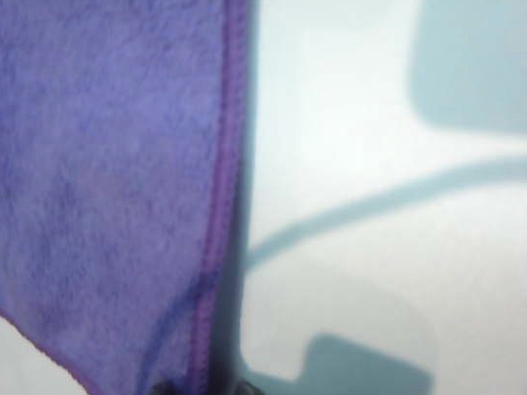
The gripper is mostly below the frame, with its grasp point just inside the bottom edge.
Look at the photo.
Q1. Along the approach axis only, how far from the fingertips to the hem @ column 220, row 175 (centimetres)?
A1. The hem @ column 220, row 175 lies ahead of the gripper tips, along the gripper axis, by 2.3 cm.

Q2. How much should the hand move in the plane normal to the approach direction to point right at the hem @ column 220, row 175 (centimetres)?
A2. The alignment correction needed for the hem @ column 220, row 175 in the tool frame is 0.3 cm to the right and 3.9 cm up.

